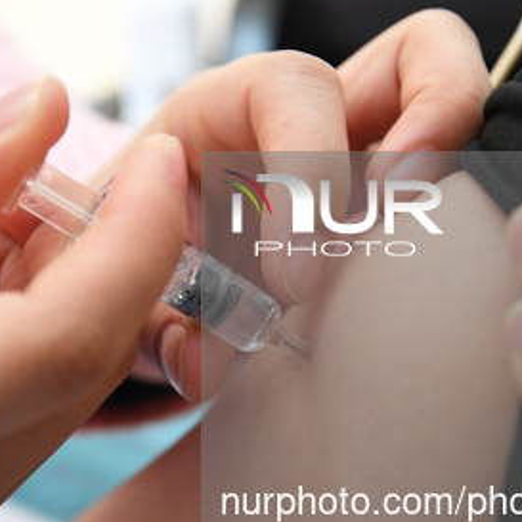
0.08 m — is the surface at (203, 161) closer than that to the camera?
no
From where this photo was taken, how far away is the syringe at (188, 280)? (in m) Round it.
Close to 0.14 m.
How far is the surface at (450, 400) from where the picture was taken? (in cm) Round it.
About 12 cm from the camera.
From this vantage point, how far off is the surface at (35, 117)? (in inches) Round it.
That's 5 in.
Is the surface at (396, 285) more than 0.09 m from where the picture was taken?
yes
